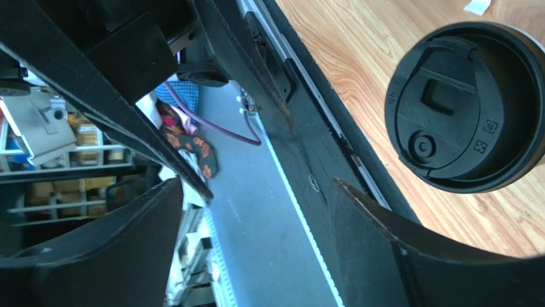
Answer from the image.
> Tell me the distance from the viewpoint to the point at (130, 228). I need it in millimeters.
Depth: 88 millimeters.
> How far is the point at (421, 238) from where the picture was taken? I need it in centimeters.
That's 8.2 centimeters.
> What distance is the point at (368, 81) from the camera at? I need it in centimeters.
It's 36.8 centimeters away.
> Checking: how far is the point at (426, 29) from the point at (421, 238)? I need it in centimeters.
~27.6 centimeters
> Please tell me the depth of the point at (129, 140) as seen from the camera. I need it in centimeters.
The point at (129, 140) sits about 16.8 centimeters away.
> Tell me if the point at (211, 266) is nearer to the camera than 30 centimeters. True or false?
false
